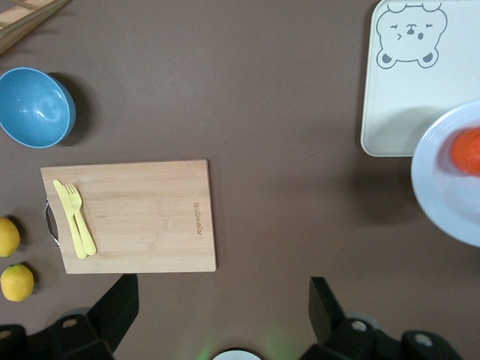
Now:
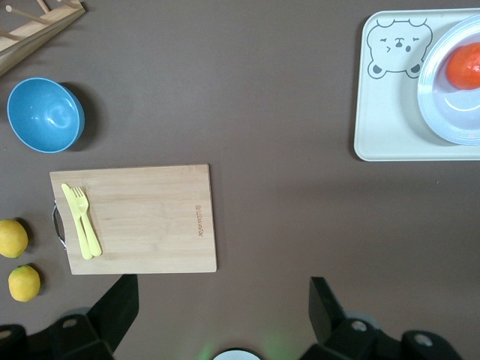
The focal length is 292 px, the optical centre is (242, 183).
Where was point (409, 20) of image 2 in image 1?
[422, 5]
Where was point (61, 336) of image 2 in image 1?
on the gripper
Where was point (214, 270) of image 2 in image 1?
[213, 269]
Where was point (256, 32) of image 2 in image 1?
[258, 18]
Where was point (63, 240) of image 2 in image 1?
[56, 238]
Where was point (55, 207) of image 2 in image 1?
[48, 204]
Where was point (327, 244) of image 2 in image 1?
[331, 242]
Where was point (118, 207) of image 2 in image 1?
[113, 204]
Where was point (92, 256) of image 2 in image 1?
[87, 255]
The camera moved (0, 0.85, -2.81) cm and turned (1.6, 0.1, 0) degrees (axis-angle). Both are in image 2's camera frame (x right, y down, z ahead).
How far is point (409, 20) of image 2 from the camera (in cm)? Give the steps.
Match in image 1: (422, 5)
Lens distortion: small
With the camera's turn undone = (422, 5) rotated by (-1.6, -0.1, 0) degrees = (418, 16)
Parallax in x = 418 - 409 = 9 px, too small to triangulate
Depth by eye ≈ 51.6 cm
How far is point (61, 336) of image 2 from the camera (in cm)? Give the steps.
Match in image 1: it moves with the camera, so can't triangulate
Depth by eye ≈ 9.6 cm
